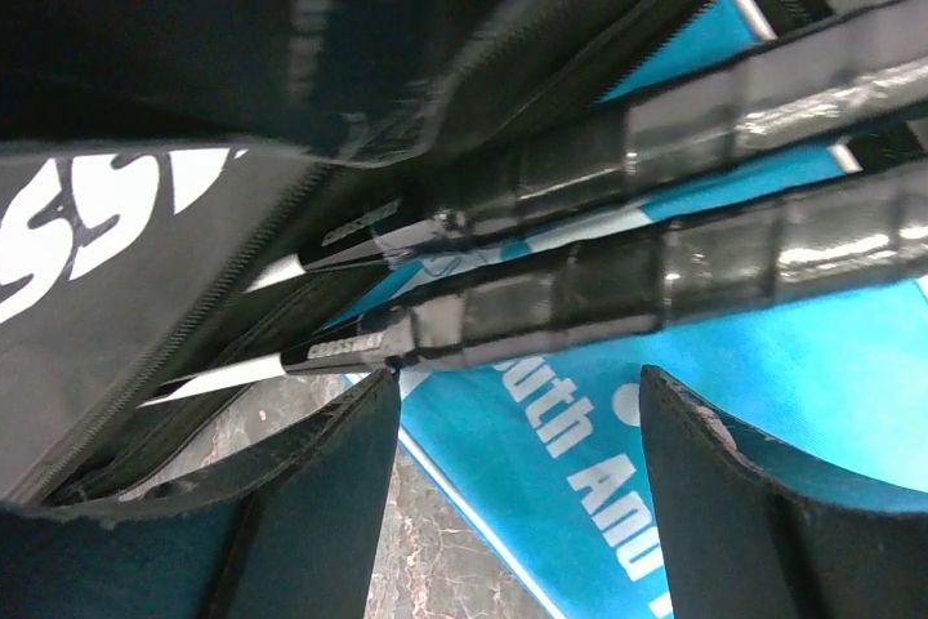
Quick one: fingertip distance to the blue cover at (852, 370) in centimeters? Number only. 8.1
